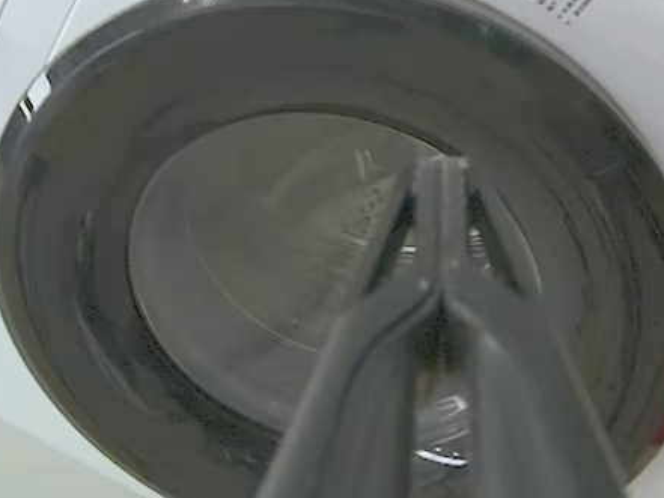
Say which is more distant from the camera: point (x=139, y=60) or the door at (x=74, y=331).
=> the door at (x=74, y=331)
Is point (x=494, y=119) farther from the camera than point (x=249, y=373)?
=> no
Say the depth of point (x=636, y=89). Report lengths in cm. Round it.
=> 42 cm
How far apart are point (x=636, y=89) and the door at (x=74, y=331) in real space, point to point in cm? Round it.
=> 44 cm
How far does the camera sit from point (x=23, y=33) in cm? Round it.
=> 49 cm
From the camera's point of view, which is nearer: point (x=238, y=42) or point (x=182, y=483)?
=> point (x=238, y=42)
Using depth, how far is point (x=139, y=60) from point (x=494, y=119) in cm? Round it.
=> 21 cm
